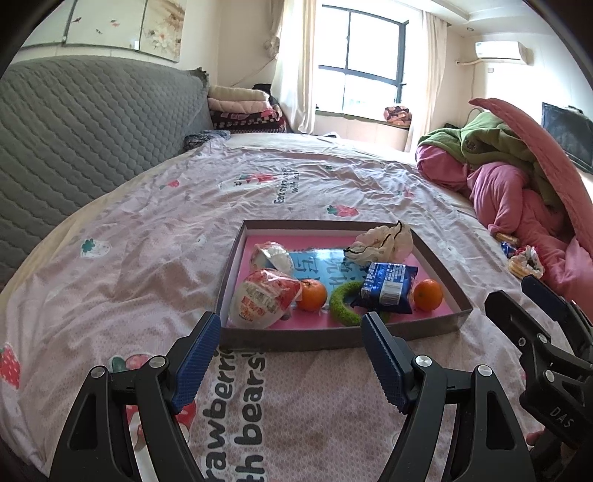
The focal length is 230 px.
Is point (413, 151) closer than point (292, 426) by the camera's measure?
No

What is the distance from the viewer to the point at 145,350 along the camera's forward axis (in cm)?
18.4

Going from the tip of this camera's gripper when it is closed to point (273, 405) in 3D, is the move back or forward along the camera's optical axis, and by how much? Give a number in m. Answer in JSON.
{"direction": "forward", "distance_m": 0.032}

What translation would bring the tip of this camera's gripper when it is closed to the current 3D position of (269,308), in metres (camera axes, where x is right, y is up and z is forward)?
(-0.022, -0.016, 0.083)

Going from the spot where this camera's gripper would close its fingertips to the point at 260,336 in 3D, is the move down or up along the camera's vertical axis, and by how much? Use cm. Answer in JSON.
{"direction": "down", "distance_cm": 4.0}

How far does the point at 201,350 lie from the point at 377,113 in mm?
3265

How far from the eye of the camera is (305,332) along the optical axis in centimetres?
20.0

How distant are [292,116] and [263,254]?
97.70 inches

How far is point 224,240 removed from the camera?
1.226 feet

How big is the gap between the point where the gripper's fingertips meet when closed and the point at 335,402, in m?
0.107

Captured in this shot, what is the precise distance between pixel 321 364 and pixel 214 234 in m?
0.277

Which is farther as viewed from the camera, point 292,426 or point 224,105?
point 224,105

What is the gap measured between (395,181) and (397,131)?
8.155 ft

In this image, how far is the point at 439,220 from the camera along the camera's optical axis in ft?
1.668

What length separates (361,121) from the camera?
2463mm

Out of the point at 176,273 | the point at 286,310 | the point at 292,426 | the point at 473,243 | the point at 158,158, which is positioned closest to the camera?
the point at 292,426

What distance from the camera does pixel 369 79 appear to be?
2571 millimetres

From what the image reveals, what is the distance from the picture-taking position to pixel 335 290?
25.7 cm

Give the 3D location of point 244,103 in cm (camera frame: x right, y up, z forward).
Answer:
(-39.1, 121.0, 151.9)

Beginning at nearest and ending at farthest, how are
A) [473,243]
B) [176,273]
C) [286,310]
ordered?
[286,310], [176,273], [473,243]

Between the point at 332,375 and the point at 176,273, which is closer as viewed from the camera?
the point at 332,375

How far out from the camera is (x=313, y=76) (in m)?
2.001

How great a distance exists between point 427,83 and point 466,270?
117.39 inches

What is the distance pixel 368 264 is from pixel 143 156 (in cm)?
97.6

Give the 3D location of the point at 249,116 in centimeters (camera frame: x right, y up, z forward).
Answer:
(-35.1, 112.0, 160.2)

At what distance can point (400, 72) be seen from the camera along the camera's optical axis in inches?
95.22

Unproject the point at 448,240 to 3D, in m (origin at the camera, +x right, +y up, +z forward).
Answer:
(0.351, 0.033, 0.430)
